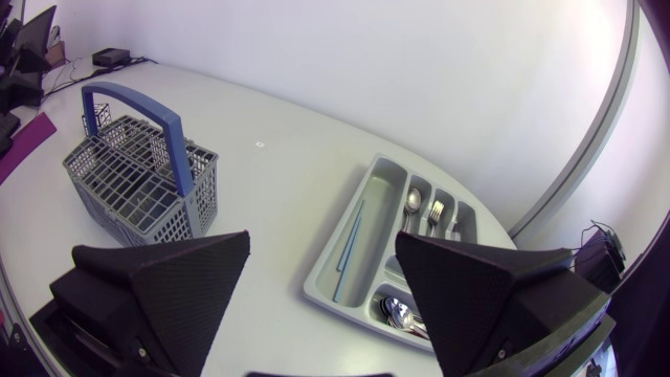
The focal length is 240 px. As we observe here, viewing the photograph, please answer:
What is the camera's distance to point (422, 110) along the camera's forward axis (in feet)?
2.146

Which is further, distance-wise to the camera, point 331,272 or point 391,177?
point 391,177

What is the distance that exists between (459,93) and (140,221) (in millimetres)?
763

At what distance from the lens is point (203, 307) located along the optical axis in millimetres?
61

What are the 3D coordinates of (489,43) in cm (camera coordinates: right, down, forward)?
(46.1, -37.4, 47.3)

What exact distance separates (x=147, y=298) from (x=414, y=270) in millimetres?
91

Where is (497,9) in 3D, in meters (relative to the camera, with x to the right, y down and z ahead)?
(0.477, -0.461, 0.402)

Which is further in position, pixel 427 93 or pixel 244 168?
pixel 427 93

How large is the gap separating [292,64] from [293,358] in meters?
0.722

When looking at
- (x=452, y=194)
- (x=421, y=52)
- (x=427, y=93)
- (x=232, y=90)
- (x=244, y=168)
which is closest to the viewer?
(x=244, y=168)

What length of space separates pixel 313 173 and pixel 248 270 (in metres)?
0.257

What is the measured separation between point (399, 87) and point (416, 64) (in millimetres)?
87

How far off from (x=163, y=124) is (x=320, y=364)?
0.317 metres

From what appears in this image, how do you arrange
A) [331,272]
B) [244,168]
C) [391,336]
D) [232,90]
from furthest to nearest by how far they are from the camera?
[232,90] → [244,168] → [331,272] → [391,336]

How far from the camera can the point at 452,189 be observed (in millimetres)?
630

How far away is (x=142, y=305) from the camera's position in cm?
3.7

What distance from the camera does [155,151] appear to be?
10.10 inches

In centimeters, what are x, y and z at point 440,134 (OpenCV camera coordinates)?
(36.1, -13.2, 68.1)

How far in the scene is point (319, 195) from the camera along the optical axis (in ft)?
1.504

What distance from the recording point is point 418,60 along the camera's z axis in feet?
1.877

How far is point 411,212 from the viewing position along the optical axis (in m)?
0.484

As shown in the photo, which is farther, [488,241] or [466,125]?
[466,125]

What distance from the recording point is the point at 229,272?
0.265 ft
